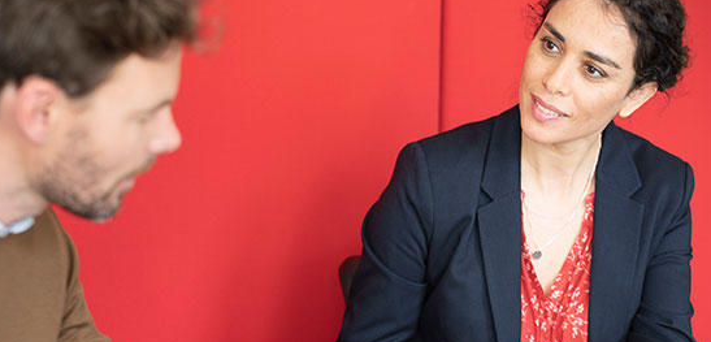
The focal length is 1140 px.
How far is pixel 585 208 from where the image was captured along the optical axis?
2.12 meters

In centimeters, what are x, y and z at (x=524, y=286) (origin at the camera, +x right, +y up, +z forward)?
(30, -21, 204)

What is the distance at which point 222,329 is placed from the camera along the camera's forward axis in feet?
7.95

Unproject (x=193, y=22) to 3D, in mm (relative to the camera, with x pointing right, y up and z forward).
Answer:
(-188, 171, 1320)

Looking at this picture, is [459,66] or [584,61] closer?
[584,61]

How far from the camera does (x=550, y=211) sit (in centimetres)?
210

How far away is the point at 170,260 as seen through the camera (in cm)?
234

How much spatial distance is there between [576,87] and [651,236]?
0.34 m

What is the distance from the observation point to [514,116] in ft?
6.91

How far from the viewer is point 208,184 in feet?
7.71

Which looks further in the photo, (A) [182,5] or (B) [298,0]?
(B) [298,0]

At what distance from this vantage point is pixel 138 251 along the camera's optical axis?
230cm

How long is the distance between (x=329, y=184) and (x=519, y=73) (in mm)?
509

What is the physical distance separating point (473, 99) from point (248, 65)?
54 centimetres

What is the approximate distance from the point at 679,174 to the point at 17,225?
1.29 meters

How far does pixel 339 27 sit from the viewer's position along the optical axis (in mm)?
2422

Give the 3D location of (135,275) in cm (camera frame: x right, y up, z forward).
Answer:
(-45, -21, 231)

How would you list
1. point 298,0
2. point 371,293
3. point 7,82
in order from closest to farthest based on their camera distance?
point 7,82, point 371,293, point 298,0

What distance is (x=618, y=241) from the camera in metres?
2.07

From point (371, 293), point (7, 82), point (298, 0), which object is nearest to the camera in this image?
point (7, 82)

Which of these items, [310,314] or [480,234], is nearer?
[480,234]

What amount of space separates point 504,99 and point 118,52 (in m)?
1.48

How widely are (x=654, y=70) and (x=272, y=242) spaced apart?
0.87m
